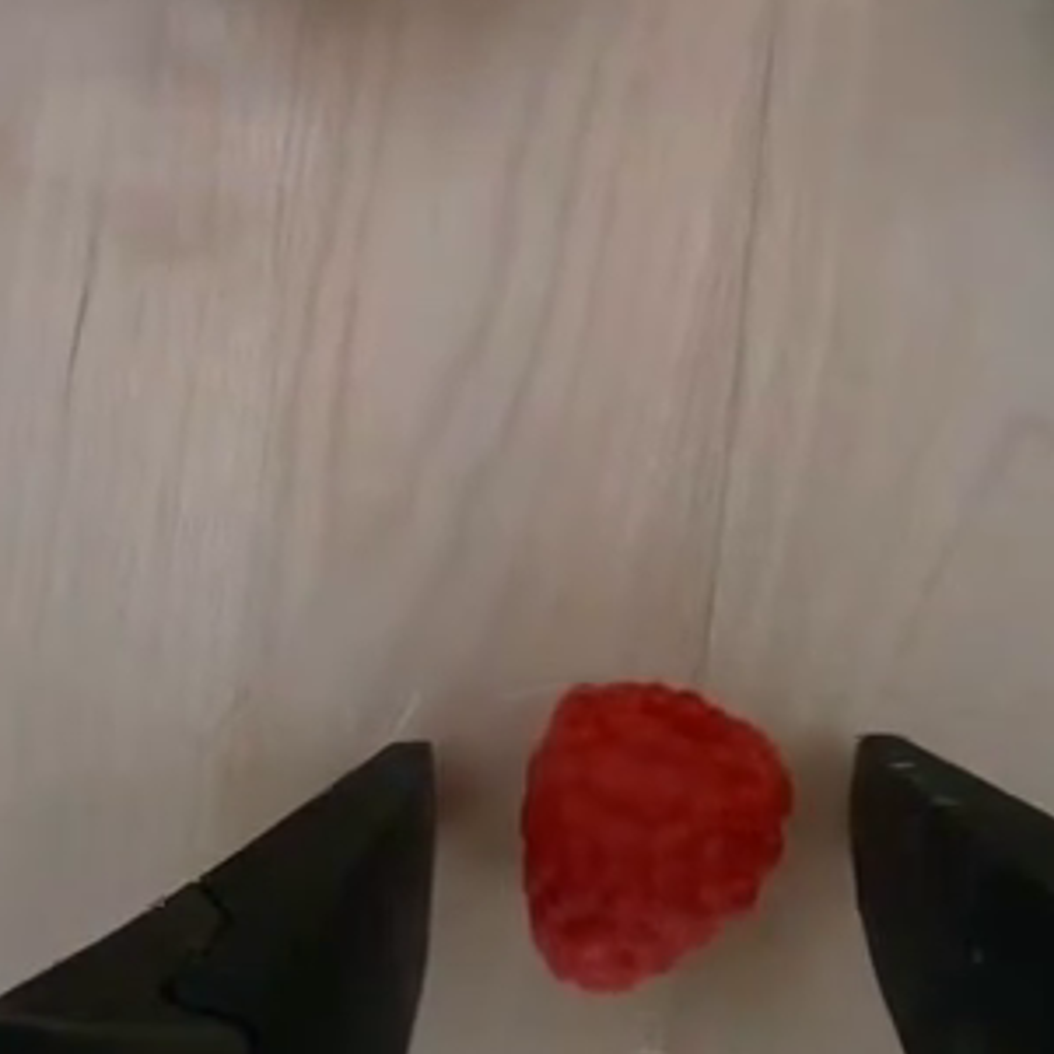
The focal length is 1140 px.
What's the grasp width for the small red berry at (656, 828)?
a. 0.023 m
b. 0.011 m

a.

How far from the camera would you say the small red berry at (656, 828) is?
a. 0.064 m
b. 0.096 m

b.

